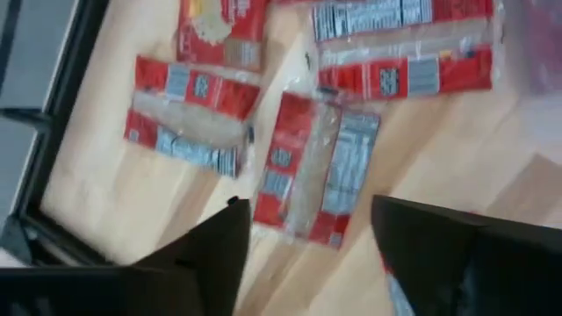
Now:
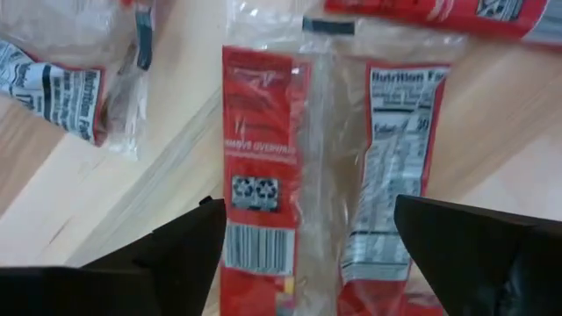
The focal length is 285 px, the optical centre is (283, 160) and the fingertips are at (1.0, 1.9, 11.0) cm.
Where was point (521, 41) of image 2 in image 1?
[408, 99]
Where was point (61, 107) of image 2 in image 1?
[223, 166]
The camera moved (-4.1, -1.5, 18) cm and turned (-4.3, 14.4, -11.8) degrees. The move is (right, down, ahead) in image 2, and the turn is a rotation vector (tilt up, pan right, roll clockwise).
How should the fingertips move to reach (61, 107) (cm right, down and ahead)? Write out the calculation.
In image 1: (223, 166)
Lens distortion: small
With the camera's turn undone = (223, 166) rotated by (4.3, -14.4, 11.8) degrees = (145, 123)
Disparity in x = 145 - 61 = 84 px
Pixels from centre = 145 - 283 = -138 px
Depth = (focal length * move right - pixels from centre * move ahead) / disparity = (285 * (-4.1) - (-138) * 18) / 84 = (-1168.5 - (-2484)) / 84 = 1315.5 / 84 = 15.7 cm
Right of the camera = (x - centre x) * depth / focal length = (61 - 283) * 15.7 / 285 = -12.2 cm
Down from the camera = (y - centre y) * depth / focal length = (107 - 160) * 15.7 / 285 = -2.9 cm
From the fingertips = (right, down, depth) - fingertips = (-12.2, -2.9, 15.7) - (1.0, 1.9, 11.0) = (-13.2, -4.8, 4.7) cm
Is that point where the fingertips would close? no
